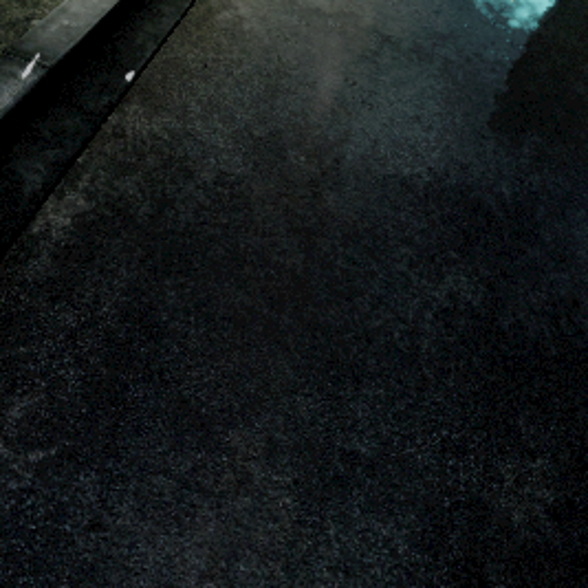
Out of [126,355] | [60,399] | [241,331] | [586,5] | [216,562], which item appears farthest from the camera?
[586,5]

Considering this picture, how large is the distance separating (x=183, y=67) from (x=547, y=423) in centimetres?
364

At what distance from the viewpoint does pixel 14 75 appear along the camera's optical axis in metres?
4.23

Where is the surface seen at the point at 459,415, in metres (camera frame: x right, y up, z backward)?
(0.90, -0.61, -4.04)

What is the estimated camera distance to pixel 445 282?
4.73 metres

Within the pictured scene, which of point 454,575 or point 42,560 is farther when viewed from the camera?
point 454,575

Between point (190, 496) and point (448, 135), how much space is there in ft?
13.2

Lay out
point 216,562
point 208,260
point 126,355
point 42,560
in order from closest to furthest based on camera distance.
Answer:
point 42,560
point 216,562
point 126,355
point 208,260

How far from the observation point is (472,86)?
6912 mm

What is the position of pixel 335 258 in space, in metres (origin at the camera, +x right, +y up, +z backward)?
(0.27, 0.25, -4.54)

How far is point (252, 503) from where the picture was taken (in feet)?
11.0

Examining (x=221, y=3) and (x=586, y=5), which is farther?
(x=586, y=5)

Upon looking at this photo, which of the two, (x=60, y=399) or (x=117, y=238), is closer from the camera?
(x=60, y=399)

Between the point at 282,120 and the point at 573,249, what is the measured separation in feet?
8.13

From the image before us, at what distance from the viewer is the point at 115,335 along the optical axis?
3.65m

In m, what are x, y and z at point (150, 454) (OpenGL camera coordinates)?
(-0.62, -0.66, -3.32)

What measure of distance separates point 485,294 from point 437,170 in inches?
51.1

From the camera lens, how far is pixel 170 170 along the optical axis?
15.0ft

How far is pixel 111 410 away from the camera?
11.1ft

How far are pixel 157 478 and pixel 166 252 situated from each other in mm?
1325

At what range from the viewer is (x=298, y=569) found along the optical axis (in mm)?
3231

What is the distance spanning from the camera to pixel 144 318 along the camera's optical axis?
3.77 meters

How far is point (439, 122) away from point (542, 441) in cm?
312
